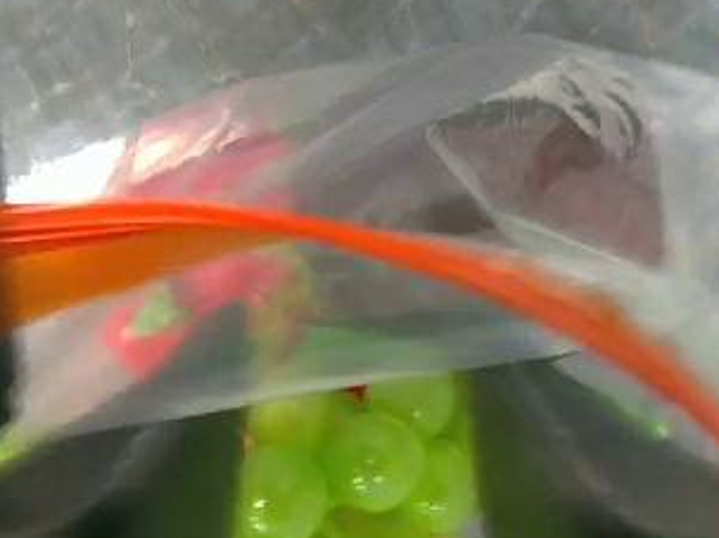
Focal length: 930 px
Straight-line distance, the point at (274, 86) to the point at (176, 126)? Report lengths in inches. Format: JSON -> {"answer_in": 1.5}
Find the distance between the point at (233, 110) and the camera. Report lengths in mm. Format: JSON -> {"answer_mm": 337}
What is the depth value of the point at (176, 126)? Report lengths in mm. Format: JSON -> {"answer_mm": 339}
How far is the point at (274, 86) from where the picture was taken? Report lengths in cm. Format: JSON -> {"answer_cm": 33.6}
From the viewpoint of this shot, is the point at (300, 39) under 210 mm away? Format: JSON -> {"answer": false}
